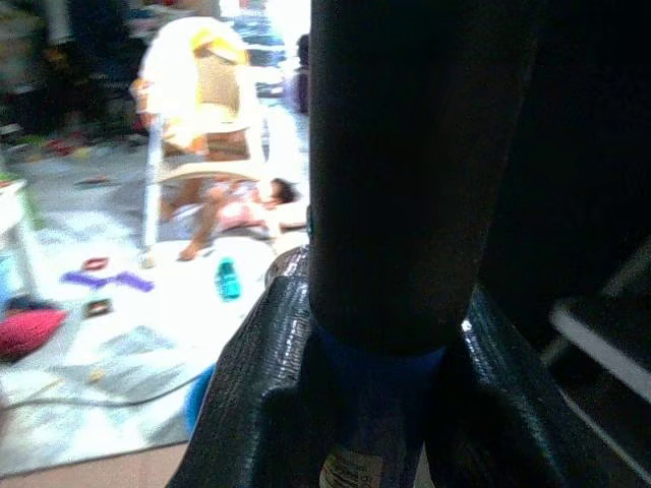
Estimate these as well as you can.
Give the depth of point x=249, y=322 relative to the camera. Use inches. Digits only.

2.7

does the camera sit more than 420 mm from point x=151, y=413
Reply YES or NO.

YES

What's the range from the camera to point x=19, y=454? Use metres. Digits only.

0.914

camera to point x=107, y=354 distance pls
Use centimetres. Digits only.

118.5

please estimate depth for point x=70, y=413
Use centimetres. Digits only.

101.2

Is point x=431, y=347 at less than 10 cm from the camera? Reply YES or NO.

YES

